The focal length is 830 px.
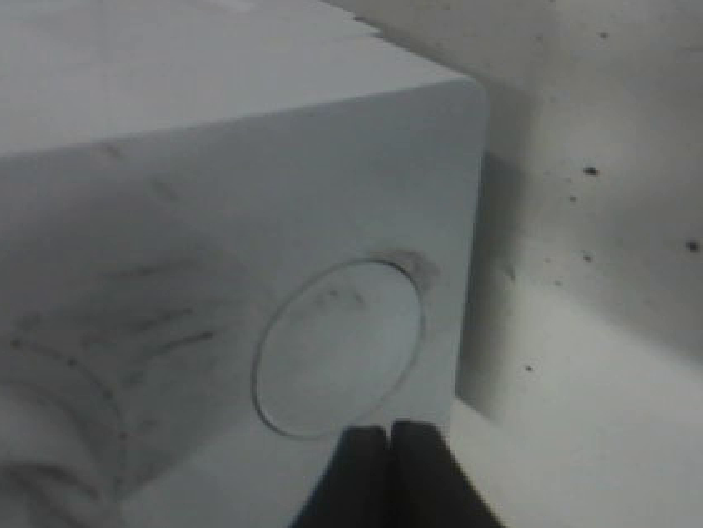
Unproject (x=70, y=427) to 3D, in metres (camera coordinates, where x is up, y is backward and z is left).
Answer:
(-0.022, -0.112, 0.037)

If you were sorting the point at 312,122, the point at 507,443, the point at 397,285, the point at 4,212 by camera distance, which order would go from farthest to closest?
the point at 507,443 → the point at 397,285 → the point at 312,122 → the point at 4,212

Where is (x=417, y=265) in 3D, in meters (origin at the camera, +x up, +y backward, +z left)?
(0.000, -0.148, -0.012)

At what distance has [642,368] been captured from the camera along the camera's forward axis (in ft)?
0.491

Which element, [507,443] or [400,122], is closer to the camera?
[400,122]

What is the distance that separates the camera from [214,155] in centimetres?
11.8

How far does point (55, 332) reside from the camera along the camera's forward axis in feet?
0.374

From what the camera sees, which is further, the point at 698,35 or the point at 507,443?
the point at 507,443

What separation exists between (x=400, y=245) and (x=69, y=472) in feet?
0.213

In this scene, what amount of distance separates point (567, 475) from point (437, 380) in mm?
37

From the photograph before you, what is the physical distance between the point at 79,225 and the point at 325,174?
0.038 metres

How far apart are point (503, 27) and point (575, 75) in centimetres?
2.0

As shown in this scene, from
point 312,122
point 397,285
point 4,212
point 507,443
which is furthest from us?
point 507,443

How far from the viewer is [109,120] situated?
0.114m

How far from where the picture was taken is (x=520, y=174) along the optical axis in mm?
165

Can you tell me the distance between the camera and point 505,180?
0.555 feet

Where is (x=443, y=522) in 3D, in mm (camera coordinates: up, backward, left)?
(-27, -88, -10)

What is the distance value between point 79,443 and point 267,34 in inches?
3.47

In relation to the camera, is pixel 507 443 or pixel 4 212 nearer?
pixel 4 212

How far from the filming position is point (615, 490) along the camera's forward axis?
163 millimetres

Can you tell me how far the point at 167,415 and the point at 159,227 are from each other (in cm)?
3.1

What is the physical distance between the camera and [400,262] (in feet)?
0.476

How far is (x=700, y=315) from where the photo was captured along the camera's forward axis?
13.7cm
